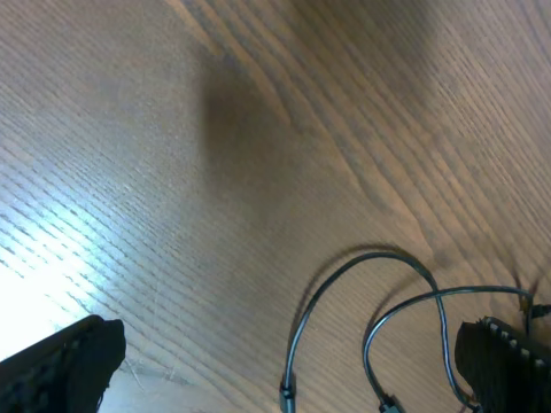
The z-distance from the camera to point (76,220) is 0.227 meters.
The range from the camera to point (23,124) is 0.212 meters.
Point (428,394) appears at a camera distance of 0.320 meters.
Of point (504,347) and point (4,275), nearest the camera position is point (504,347).
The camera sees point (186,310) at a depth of 0.253 meters.
